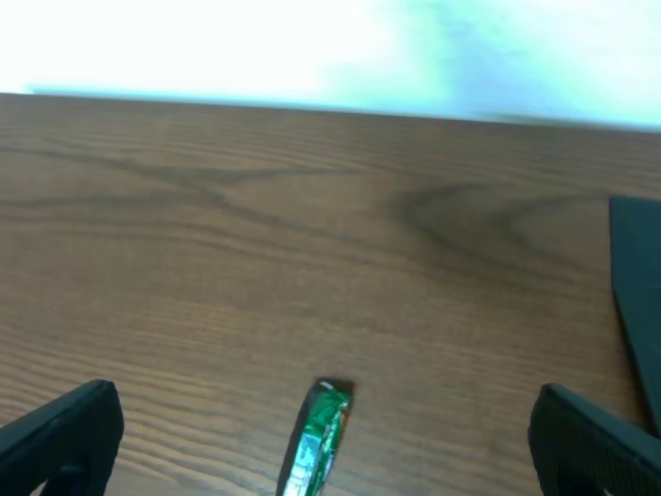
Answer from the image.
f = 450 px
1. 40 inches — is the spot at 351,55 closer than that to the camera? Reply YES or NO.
YES.
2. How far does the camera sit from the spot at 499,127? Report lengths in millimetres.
419 millimetres.
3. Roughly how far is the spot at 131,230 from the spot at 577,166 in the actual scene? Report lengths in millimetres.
417 millimetres.
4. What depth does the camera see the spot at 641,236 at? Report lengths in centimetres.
36.6 centimetres.
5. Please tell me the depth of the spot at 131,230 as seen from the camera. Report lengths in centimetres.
43.0 centimetres.
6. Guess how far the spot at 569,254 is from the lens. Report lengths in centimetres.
37.0 centimetres.
